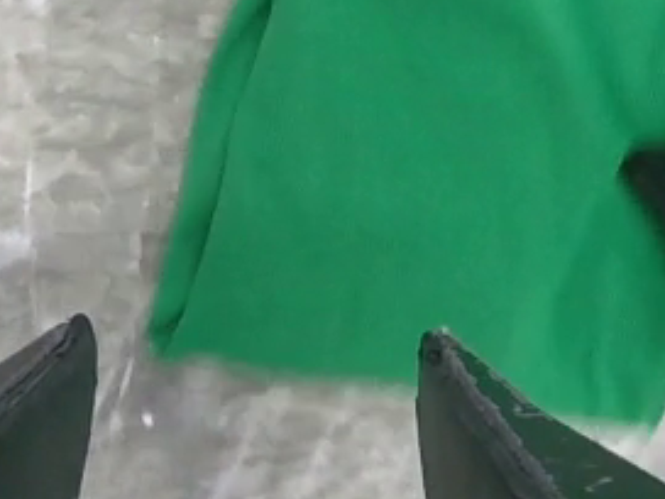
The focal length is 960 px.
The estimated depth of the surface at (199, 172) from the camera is 30 centimeters.
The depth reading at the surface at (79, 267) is 29 centimeters.
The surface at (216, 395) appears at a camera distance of 32 centimeters.
